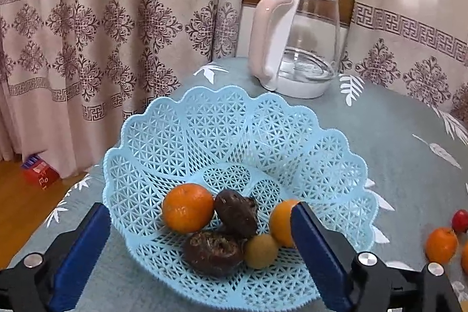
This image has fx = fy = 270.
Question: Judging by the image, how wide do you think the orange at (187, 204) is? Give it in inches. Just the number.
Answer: 1.5

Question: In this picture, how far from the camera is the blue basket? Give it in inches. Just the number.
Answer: 10.6

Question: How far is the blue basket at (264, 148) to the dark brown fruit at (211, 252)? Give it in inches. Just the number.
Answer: 5.5

